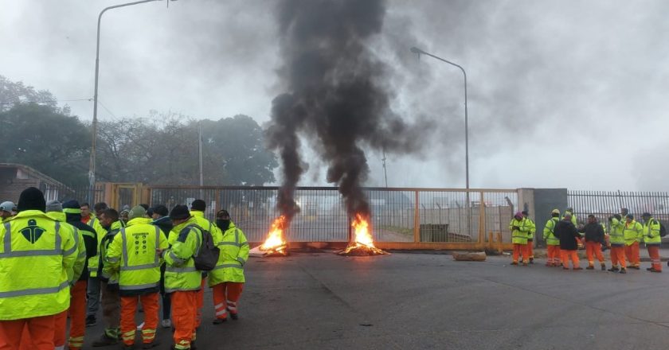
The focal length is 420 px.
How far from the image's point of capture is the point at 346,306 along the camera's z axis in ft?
19.9

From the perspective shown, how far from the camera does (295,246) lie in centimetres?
1383

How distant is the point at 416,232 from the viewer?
14375mm

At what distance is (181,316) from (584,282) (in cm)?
780

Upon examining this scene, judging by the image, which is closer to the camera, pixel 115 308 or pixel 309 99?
pixel 115 308

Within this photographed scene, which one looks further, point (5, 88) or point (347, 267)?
point (5, 88)

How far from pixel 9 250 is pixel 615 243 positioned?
1203 cm

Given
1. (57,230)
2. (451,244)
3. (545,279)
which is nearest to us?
(57,230)

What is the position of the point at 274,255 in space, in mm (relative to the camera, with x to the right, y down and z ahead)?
(-1761, 2368, 12430)

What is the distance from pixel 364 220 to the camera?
13.7 metres

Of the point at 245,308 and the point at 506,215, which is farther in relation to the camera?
the point at 506,215

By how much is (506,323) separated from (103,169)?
33.4m

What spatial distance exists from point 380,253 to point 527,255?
13.6ft

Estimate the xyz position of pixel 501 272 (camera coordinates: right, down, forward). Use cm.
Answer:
(381, 223, 969)

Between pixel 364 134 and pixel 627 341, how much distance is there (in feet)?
36.2

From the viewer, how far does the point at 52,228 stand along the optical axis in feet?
10.4

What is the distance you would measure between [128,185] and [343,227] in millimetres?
7051

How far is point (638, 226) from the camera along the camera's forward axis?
10.7m

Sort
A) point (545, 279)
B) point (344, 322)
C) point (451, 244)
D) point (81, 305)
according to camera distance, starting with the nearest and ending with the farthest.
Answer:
point (81, 305), point (344, 322), point (545, 279), point (451, 244)

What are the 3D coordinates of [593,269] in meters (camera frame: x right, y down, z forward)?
(6.58, 2.40, 10.77)

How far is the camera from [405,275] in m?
8.98

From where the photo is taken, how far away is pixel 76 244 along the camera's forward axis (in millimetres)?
3391

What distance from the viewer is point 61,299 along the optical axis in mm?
3139
